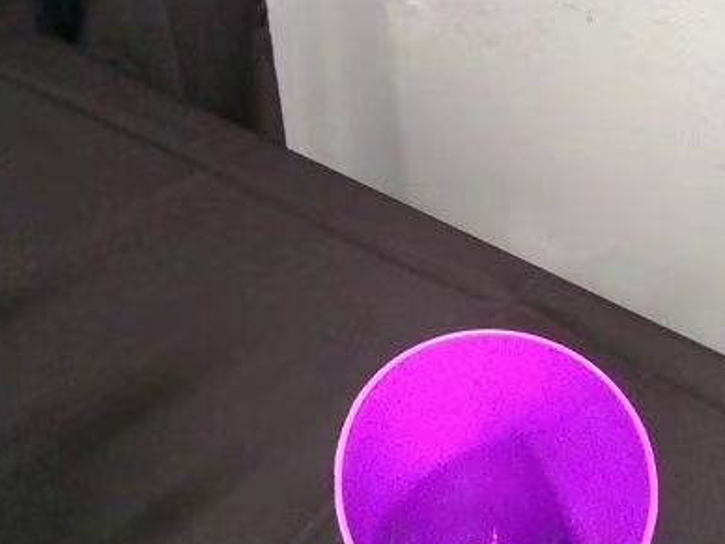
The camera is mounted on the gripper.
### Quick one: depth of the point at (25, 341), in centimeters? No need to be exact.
I'd estimate 44 cm.

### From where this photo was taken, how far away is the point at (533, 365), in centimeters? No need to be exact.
Maybe 16 cm.

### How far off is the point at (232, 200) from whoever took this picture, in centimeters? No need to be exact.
53 cm, roughly.

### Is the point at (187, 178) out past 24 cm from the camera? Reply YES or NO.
YES

